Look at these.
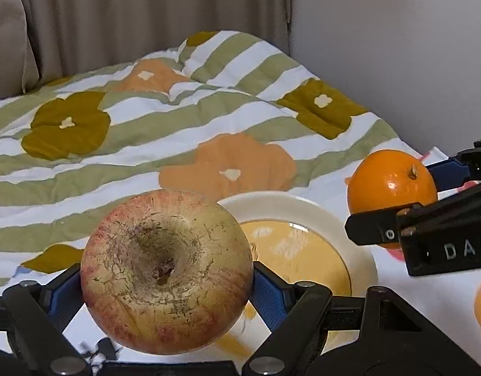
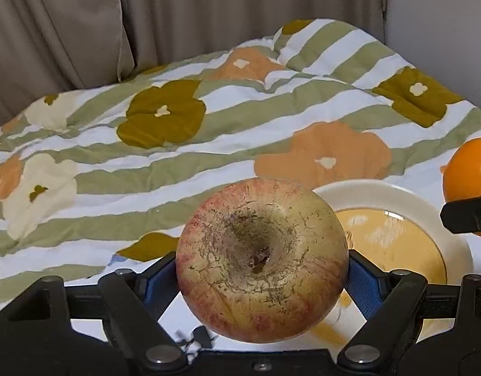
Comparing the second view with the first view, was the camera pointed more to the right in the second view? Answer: No.
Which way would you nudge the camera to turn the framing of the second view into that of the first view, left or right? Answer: Right.
